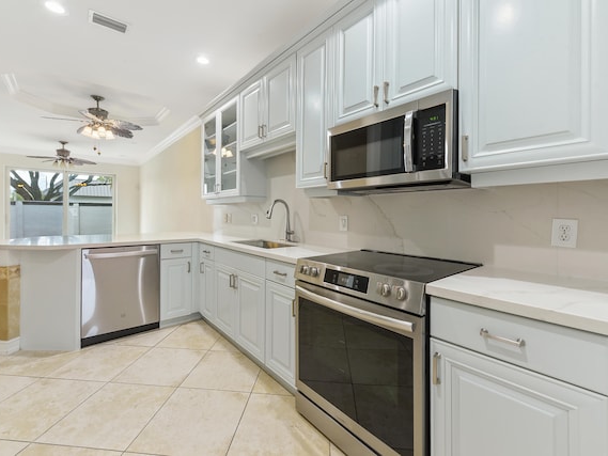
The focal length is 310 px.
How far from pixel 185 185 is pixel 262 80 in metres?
3.20

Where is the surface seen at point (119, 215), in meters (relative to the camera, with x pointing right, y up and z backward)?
(-5.24, 0.36, -8.42)

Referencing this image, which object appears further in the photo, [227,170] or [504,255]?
[227,170]

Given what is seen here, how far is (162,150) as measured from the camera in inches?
254

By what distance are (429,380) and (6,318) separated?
3.18 m

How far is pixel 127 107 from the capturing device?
4351mm

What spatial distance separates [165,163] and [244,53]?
4.23 metres

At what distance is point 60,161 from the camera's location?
5.57m

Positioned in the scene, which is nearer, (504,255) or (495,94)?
(495,94)

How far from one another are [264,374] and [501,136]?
2041 millimetres

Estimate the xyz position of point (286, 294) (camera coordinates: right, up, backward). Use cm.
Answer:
(-11, -42, -192)

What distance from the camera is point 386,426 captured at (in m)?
1.32

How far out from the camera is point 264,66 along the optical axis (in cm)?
254

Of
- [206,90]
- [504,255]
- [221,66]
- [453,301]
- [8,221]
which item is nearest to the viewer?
[453,301]

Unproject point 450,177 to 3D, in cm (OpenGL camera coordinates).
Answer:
(63, 22, -134)

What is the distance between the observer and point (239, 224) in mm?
3636

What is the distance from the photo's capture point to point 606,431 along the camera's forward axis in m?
0.84

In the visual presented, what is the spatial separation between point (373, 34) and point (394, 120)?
0.53 metres

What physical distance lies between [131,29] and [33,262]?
2.09 metres

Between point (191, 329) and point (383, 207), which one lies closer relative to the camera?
point (383, 207)

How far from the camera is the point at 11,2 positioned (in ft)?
6.85

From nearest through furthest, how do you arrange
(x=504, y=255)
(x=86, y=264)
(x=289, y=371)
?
(x=504, y=255) → (x=289, y=371) → (x=86, y=264)

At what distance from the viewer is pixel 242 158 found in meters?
2.99
